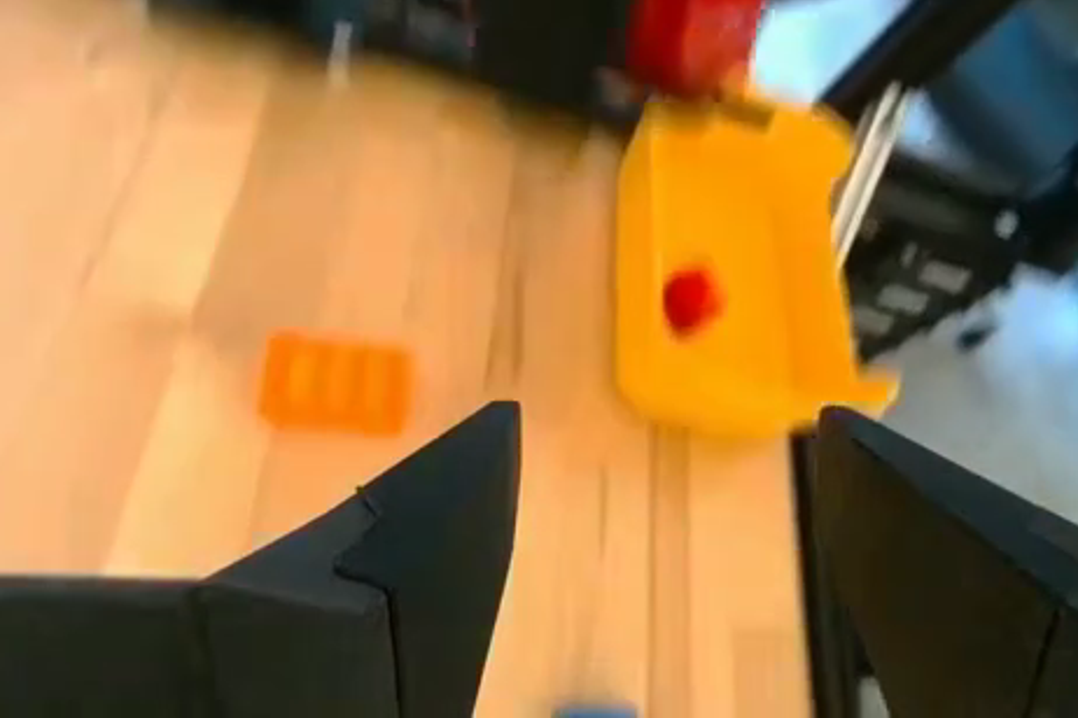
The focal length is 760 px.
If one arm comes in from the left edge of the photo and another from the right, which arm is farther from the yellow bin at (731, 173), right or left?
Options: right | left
left
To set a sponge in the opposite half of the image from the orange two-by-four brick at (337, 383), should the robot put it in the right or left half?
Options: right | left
right
